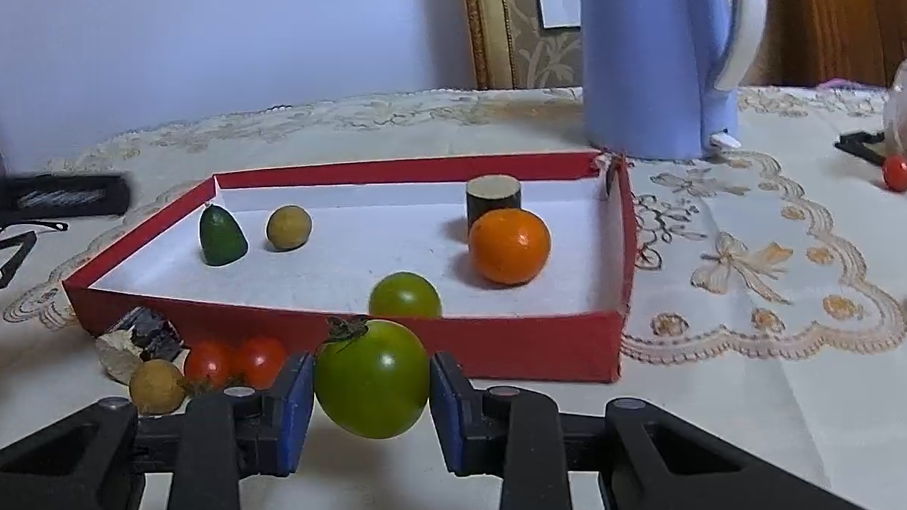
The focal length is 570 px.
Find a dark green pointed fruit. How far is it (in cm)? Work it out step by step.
Pixel: (222, 237)
Edge pixels: (204, 208), (231, 262)
Size in the image = √((231 − 204)² + (262 − 208)²) = 60 px
Physical size ≈ 4.2 cm
Distance from the camera = focal length × physical size ÷ size in the image = 570 × 4.2 ÷ 60 = 39.9 cm
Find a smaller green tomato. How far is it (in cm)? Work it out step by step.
Pixel: (404, 297)
Edge pixels: (369, 296), (438, 295)
Size in the image = √((438 − 369)² + (296 − 295)²) = 69 px
Physical size ≈ 3.1 cm
Distance from the camera = focal length × physical size ÷ size in the image = 570 × 3.1 ÷ 69 = 25.6 cm
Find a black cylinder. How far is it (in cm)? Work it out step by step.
Pixel: (494, 201)
Edge pixels: (465, 205), (520, 184)
Size in the image = √((520 − 465)² + (205 − 184)²) = 59 px
Physical size ≈ 3.6 cm
Distance from the camera = focal length × physical size ÷ size in the image = 570 × 3.6 ÷ 59 = 34.8 cm
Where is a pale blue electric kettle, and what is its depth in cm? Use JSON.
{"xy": [653, 25], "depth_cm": 39.1}
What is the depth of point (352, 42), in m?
1.077
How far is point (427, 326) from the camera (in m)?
0.227
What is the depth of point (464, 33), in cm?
104.1
